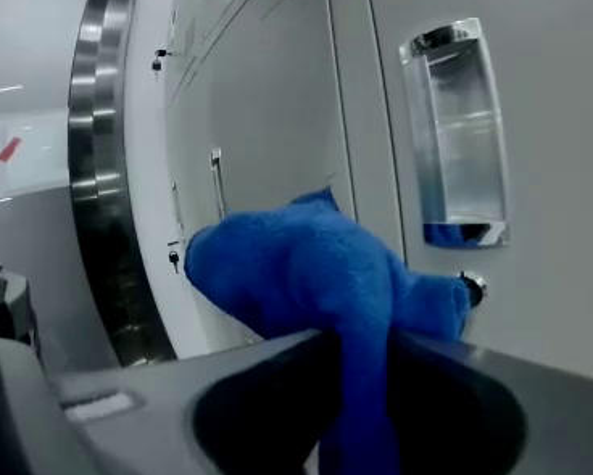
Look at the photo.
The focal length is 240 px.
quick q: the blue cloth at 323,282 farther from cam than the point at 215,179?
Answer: No
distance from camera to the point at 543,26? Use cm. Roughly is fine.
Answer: 4cm
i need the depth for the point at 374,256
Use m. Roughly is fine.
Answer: 0.10m
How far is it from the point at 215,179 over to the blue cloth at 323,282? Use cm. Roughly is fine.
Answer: 28cm
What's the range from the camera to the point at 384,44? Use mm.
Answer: 103mm
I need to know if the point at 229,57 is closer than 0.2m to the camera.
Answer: No
